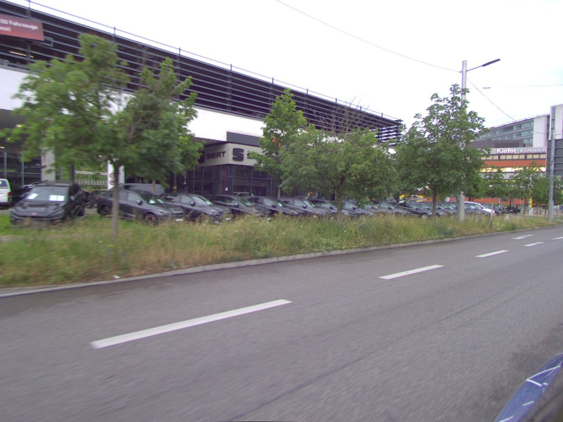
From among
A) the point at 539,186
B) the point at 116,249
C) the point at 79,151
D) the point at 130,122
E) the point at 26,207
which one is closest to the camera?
the point at 79,151

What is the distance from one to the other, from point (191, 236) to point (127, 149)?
9.20 feet

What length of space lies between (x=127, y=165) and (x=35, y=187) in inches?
309

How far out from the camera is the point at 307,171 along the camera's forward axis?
1404 centimetres

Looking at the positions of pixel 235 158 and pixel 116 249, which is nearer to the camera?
pixel 116 249

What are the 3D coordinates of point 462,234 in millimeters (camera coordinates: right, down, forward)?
(9808, 1207, 19801)

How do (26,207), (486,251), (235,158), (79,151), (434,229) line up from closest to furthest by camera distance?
(79,151) → (26,207) → (486,251) → (434,229) → (235,158)

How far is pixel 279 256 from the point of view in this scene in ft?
33.6

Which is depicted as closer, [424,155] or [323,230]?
[323,230]

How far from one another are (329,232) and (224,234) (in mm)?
5361

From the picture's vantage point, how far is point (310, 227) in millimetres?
12641

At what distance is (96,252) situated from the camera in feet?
24.9

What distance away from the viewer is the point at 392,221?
16.4 meters

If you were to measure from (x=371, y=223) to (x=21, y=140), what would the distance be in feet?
39.5

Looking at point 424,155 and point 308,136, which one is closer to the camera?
point 308,136

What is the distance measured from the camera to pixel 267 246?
10213mm

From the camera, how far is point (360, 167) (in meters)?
13.3

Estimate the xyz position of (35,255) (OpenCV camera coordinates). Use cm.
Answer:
(-502, 88, 679)

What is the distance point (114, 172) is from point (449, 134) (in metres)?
19.1

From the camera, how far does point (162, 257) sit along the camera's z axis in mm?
8259

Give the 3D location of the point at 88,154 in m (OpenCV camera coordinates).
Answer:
(-4.22, -1.18, 7.35)

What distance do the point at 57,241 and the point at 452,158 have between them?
728 inches

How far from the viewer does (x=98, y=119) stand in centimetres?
697
